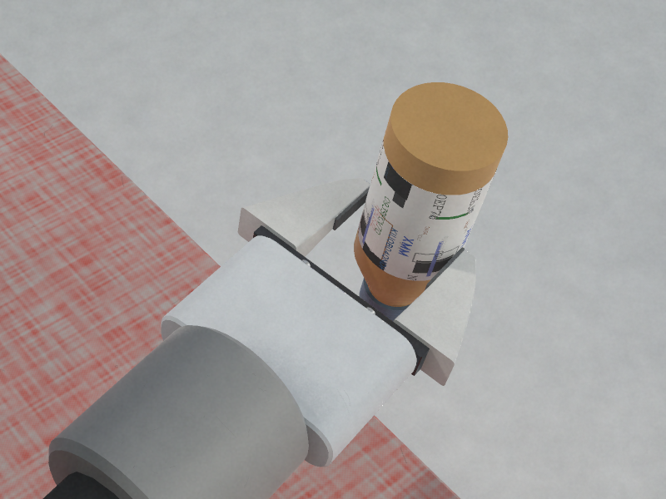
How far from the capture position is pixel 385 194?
0.47 m

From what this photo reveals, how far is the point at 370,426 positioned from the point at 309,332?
154mm

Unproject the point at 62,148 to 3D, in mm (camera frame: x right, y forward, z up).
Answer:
(-177, 729, 66)

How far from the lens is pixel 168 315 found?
0.44 metres

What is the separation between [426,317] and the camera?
461 millimetres

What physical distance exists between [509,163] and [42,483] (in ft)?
4.78

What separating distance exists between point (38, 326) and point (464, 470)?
0.96 meters

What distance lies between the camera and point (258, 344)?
1.419ft

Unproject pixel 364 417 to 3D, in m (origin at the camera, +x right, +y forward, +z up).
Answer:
(0.012, 0.430, -0.065)

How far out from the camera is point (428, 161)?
437 mm

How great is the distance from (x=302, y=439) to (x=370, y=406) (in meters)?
0.03

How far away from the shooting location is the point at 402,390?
1579 millimetres

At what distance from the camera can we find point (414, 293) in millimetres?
503

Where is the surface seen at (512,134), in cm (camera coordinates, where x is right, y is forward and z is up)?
(31.6, 196.7, 20.3)

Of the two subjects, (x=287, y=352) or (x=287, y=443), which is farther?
(x=287, y=352)

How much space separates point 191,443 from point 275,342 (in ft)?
0.22

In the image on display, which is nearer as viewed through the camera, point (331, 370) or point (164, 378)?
point (164, 378)

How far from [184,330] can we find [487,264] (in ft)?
4.47

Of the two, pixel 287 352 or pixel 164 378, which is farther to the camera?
pixel 287 352

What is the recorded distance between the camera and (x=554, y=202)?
1847 millimetres

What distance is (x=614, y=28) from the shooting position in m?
2.19
